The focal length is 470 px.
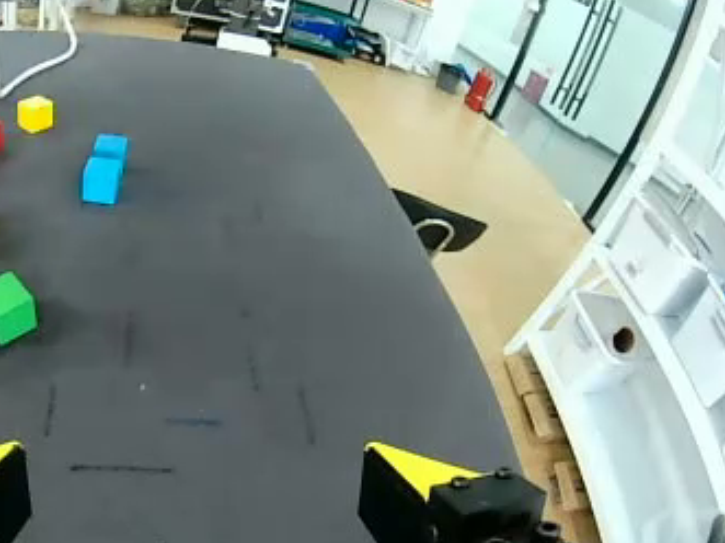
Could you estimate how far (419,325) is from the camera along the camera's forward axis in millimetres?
410

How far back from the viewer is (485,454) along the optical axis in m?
0.335

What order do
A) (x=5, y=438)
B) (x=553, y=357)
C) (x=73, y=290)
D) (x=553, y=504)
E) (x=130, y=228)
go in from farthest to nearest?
1. (x=553, y=357)
2. (x=553, y=504)
3. (x=130, y=228)
4. (x=73, y=290)
5. (x=5, y=438)

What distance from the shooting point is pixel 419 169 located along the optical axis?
2.728 m

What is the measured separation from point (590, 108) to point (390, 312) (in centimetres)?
409.0

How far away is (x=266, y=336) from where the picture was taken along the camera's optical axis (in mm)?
328

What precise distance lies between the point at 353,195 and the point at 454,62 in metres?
5.183

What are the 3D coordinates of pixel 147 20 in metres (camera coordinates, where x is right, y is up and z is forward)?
(-1.665, 2.209, 3.248)

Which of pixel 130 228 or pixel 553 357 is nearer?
pixel 130 228

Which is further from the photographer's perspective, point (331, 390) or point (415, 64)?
point (415, 64)

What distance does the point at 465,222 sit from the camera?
1.076 metres

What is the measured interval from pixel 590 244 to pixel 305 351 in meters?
1.378

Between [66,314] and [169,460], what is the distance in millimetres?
127

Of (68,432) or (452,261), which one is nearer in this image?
(68,432)

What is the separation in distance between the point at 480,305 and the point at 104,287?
5.926ft

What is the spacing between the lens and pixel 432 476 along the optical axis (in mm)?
96

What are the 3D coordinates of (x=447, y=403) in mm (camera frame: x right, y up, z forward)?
(72, -102, 356)

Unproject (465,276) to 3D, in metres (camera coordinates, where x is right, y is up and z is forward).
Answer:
(0.472, -0.021, 2.070)

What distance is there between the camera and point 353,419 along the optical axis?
307 mm

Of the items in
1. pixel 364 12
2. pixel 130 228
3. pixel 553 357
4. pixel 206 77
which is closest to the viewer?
pixel 130 228

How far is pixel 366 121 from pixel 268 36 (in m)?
1.374

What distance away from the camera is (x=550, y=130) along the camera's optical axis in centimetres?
401.5

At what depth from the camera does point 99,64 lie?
0.574 m
